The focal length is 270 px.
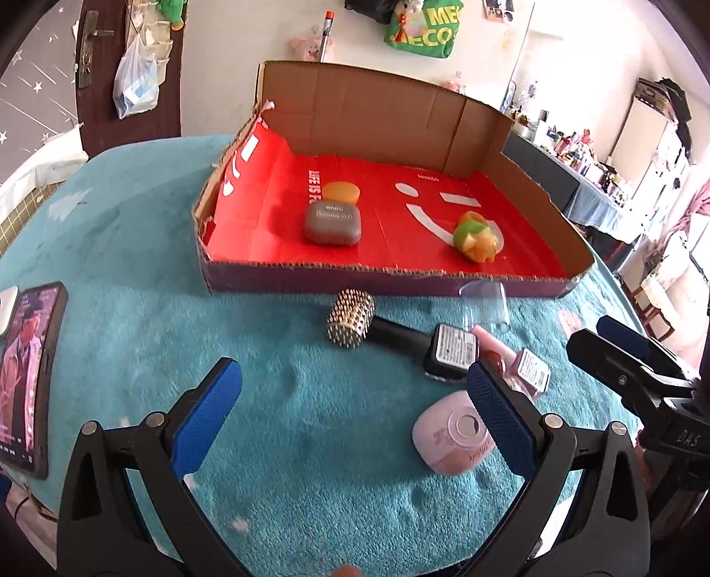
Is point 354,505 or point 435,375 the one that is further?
point 435,375

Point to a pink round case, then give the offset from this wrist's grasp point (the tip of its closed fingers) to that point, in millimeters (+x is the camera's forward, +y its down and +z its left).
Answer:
[453,437], offset (-9, 47, -53)

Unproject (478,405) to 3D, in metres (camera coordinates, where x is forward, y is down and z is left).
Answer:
(0.095, 0.049, -0.051)

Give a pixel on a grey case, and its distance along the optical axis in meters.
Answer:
(332, 223), 0.223 meters

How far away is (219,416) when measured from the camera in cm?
8.5

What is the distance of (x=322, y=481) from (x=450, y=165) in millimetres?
439

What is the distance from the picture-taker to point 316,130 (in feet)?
1.093

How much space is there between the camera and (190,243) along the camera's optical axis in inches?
8.15

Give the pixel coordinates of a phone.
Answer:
(27,377)

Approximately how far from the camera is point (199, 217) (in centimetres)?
13.8

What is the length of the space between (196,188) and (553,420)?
350mm

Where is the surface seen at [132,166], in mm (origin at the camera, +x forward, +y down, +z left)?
(287, -179, 336)

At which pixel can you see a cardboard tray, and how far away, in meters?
[377, 278], 0.175 meters

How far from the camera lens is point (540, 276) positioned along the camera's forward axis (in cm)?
26.7

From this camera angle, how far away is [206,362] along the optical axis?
0.145 meters

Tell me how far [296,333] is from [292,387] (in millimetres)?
38

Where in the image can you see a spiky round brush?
(351,318)

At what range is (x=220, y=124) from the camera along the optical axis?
1.142 meters

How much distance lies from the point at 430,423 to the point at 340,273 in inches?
3.99

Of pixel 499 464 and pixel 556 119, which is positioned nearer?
pixel 499 464

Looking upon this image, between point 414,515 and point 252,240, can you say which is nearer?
point 414,515

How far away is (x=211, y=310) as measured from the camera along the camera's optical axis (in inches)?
6.68

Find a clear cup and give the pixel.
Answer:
(484, 306)
